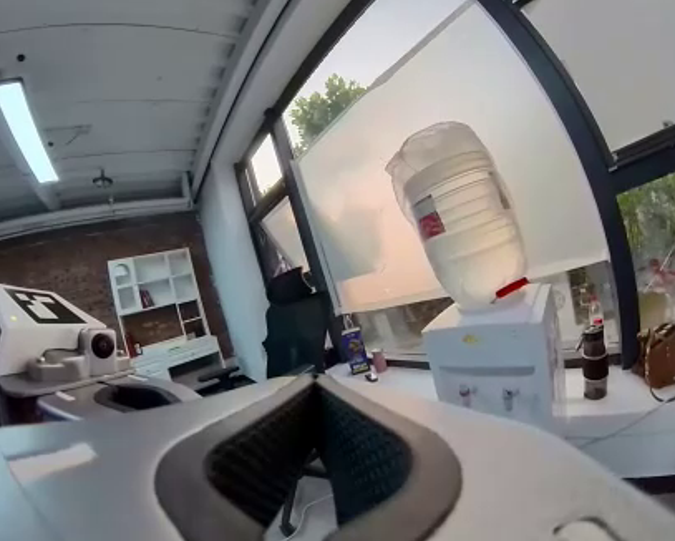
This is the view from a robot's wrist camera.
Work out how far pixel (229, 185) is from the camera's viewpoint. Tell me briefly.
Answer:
The scene depth at pixel (229, 185) is 2.57m.
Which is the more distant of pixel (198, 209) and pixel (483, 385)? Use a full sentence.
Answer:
Out of pixel (198, 209) and pixel (483, 385), the one further from the camera is pixel (198, 209).
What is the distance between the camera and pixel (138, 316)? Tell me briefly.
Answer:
Pixel (138, 316) has a depth from the camera of 2.45m.
